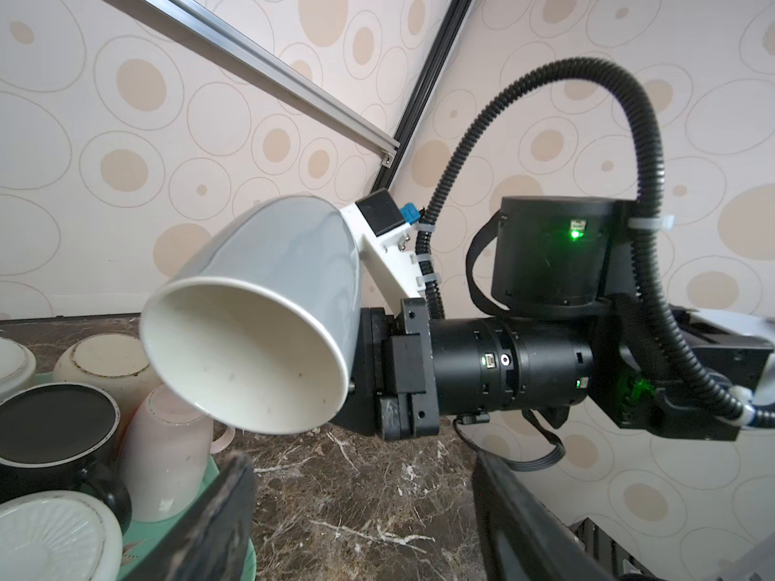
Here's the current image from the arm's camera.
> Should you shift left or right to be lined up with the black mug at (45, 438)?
Left
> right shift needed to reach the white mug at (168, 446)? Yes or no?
No
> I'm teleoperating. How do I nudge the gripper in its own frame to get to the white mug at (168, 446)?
Left by 167 millimetres; down by 154 millimetres; forward by 138 millimetres
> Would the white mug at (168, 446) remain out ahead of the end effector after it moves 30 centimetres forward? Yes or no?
No
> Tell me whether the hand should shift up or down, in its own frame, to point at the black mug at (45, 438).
Down
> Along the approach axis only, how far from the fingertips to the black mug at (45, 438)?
~109 millimetres
